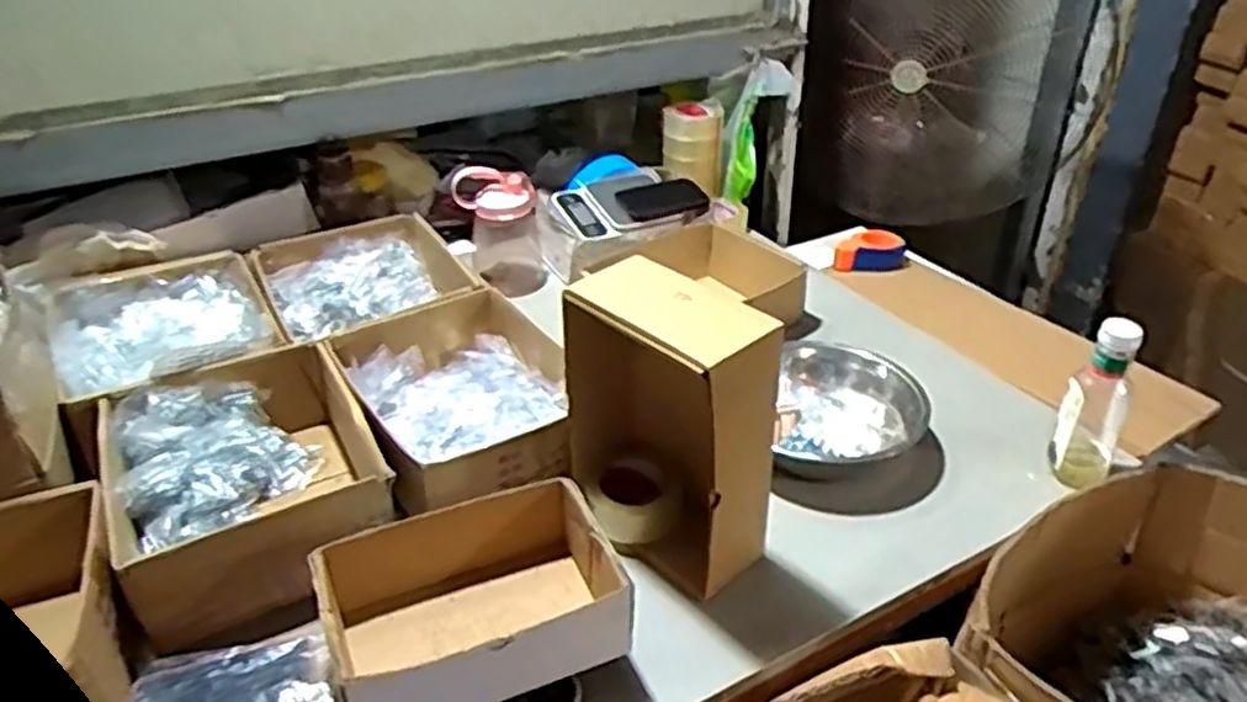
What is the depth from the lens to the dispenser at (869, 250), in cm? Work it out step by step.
Opposite edges: (834, 251), (906, 251)
Physical span across the line of sight ≈ 14.3 cm
Span in pixels = 906 - 834 = 72 px
Focal length ≈ 860 px
Distance from the camera = focal length · physical span / span in pixels = 860 · 14.3 / 72 = 170.8 cm
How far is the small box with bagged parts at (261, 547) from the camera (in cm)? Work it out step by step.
Opposite edges: (111, 563), (393, 473)
Physical span across the line of sight ≈ 34.6 cm
Span in pixels = √((393 - 111)² + (563 - 473)²) = 296 px
Distance from the camera = focal length · physical span / span in pixels = 860 · 34.6 / 296 = 100.5 cm
